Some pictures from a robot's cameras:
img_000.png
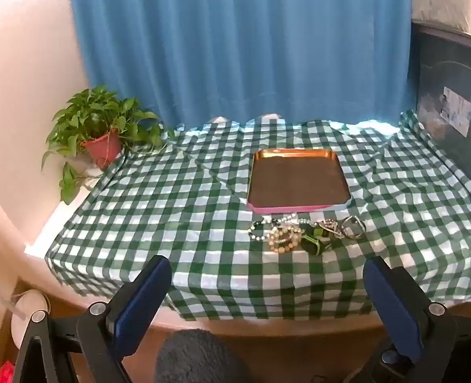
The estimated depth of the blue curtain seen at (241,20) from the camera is 0.65 m.
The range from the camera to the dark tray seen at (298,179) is 0.63 m.
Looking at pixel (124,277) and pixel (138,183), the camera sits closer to pixel (124,277).
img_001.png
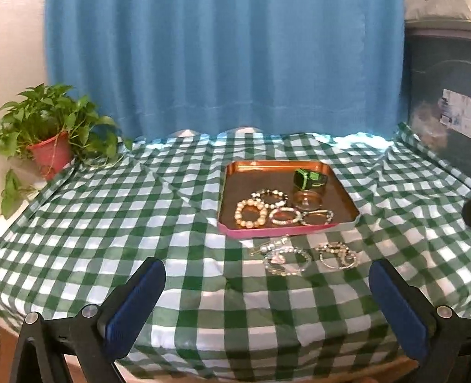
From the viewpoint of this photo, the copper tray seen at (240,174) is 0.57 m away.
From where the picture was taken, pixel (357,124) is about 0.69 m away.
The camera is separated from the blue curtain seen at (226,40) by 0.62 m.
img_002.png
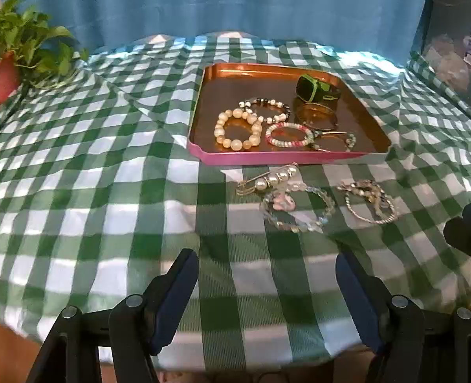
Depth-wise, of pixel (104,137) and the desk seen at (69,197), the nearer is the desk seen at (69,197).
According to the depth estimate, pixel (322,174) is 0.24 m from the camera.
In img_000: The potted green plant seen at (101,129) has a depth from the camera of 0.74 m.
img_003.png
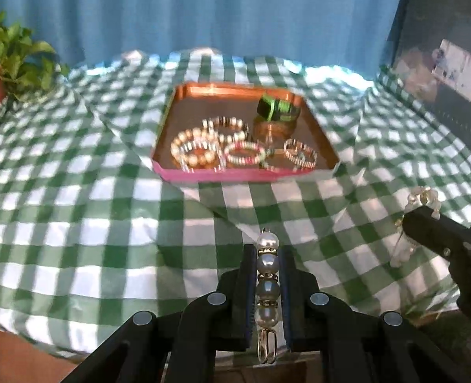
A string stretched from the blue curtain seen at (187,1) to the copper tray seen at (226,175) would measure 0.51 m.
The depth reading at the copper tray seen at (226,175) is 0.28 m.
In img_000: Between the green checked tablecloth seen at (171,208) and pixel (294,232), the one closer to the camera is pixel (294,232).
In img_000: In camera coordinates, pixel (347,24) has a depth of 0.57 m.
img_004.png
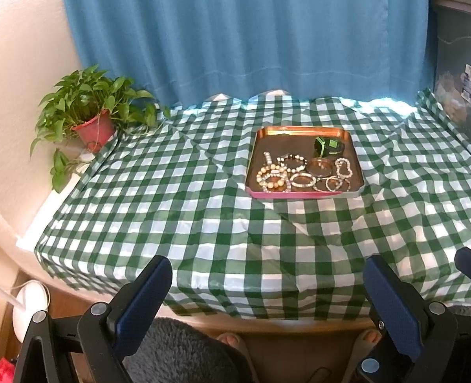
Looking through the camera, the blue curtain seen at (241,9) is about 0.58 m away.
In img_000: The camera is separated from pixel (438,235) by 0.40 m.
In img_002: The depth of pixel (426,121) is 0.34 m.
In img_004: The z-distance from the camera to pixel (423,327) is 0.06 m.
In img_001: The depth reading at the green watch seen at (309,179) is 0.47 m.
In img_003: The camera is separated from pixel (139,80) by 0.47 m.
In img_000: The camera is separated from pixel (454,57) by 0.39 m.
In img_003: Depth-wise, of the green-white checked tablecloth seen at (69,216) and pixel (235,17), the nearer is the green-white checked tablecloth seen at (69,216).
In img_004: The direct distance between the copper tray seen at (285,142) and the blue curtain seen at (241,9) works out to 0.44 m.
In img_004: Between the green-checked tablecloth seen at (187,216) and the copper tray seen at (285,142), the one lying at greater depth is the copper tray.
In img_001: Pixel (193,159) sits 0.64 m from the camera.
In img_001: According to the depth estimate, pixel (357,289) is 0.27 m from the camera.
